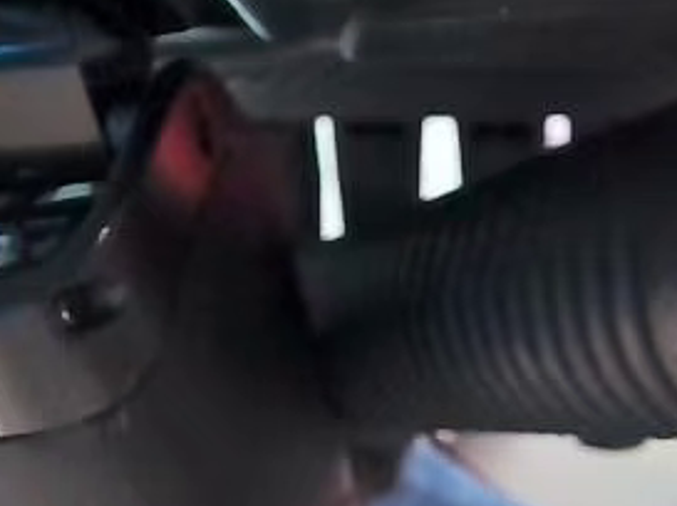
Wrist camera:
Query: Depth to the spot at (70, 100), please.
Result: 5.9 cm
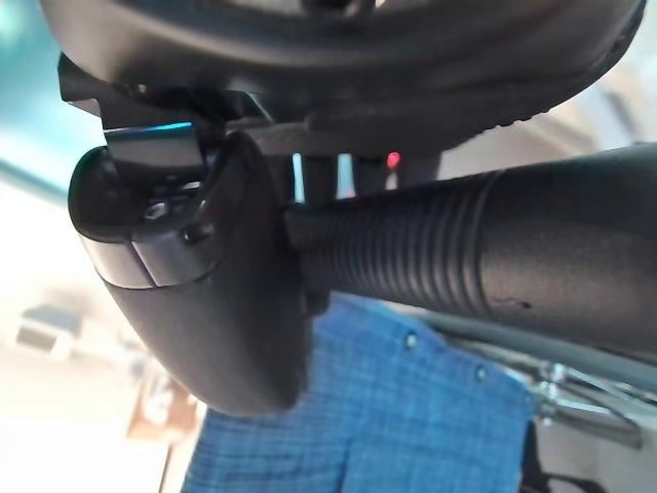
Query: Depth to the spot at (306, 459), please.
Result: 15.3 cm
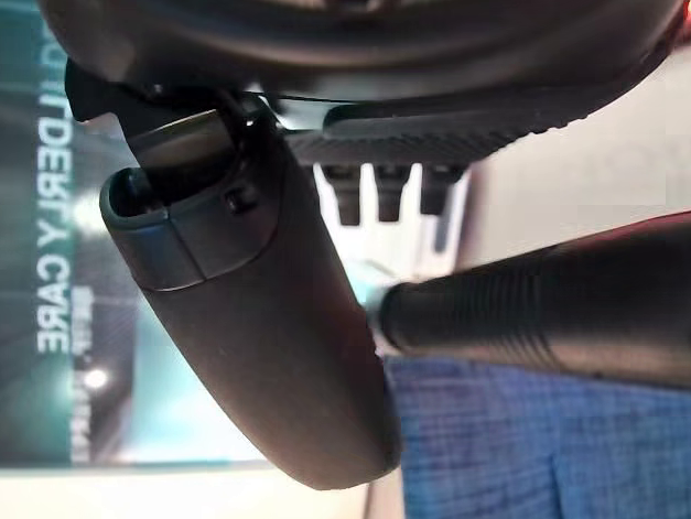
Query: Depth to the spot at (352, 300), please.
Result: 6.7 cm
